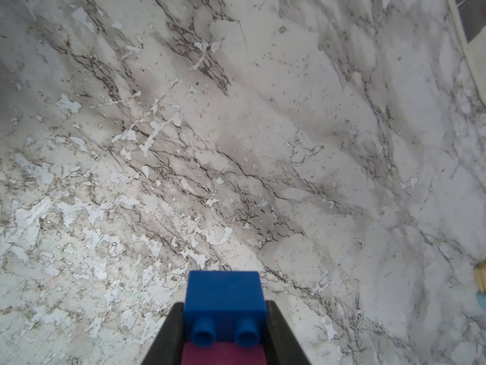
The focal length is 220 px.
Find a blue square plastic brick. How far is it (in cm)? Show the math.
Position in the image: (224, 311)
Edge pixels: (183, 308), (266, 308)
Size in the image = 266 − 183 = 83 px
Real size ≈ 3.0 cm
Distance from the camera = focal length × real size ÷ size in the image = 220 × 3.0 ÷ 83 = 8.0 cm
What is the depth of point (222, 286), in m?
0.09
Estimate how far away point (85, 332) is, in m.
0.19
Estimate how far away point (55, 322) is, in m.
0.19
